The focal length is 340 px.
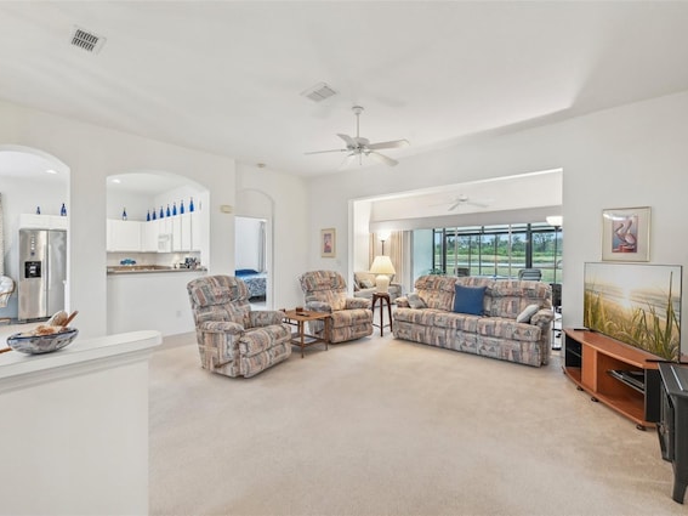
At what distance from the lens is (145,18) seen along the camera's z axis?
228 centimetres

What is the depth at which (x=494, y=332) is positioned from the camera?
414 centimetres

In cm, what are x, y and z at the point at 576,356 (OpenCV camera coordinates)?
(238, 101, 353)

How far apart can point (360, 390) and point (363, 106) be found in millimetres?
2858

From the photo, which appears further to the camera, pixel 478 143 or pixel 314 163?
pixel 314 163

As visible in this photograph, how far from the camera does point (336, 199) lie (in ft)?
21.6

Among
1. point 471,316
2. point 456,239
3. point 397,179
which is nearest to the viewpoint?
point 471,316

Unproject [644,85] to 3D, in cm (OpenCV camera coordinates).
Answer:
(281, -161, 322)

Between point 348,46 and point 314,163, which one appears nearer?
point 348,46

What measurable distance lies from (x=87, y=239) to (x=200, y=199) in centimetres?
180

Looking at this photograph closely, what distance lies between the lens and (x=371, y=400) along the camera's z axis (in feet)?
9.73

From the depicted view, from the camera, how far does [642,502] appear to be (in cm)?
179

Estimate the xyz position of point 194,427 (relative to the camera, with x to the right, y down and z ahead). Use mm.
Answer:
(-1086, 1233, 2474)

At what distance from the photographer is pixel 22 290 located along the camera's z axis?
240 inches

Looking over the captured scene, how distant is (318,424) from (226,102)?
3201mm

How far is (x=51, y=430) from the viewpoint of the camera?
3.67ft

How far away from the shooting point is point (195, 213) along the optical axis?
617 centimetres

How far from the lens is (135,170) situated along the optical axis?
4.52 metres

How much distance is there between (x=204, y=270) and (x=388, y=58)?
410cm

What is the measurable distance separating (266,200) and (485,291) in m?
4.13

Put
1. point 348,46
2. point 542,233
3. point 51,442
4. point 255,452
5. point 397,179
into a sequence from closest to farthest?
point 51,442
point 255,452
point 348,46
point 397,179
point 542,233

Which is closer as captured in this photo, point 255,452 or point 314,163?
point 255,452

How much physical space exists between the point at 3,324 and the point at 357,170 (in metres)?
6.89
